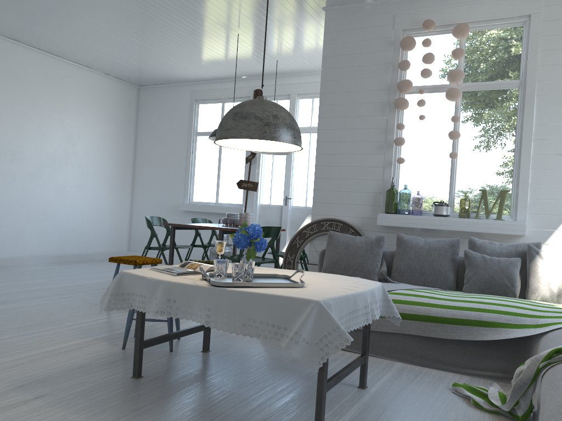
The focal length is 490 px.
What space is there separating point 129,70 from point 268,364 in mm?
7354

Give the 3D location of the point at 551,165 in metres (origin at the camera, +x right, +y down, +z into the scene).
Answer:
(2.66, -0.53, 4.78)

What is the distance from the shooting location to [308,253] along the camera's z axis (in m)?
8.57

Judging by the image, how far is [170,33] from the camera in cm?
711

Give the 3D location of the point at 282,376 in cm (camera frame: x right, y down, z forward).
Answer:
(1, 111, 343)

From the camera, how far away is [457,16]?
5207 mm

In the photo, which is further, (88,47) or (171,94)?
(171,94)

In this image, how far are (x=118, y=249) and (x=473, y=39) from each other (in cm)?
782

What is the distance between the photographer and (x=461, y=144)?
523cm

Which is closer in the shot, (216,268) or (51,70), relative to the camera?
(216,268)

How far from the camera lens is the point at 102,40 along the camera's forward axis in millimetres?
7599

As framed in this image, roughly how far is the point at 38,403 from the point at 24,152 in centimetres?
658

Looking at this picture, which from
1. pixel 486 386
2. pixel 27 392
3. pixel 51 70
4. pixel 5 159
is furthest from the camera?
pixel 51 70

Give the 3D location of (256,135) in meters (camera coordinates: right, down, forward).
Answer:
(-0.15, -0.52, 2.98)

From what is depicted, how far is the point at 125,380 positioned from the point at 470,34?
15.6 ft

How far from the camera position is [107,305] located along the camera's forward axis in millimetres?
3025

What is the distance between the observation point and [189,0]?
233 inches

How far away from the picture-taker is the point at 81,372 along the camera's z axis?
324 centimetres

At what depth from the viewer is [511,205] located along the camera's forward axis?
499cm

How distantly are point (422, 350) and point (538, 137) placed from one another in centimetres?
253

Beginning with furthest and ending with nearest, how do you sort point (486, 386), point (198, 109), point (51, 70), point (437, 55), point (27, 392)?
point (198, 109) > point (51, 70) > point (437, 55) > point (486, 386) > point (27, 392)

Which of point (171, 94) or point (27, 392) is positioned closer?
point (27, 392)

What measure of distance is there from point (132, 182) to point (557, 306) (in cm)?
859
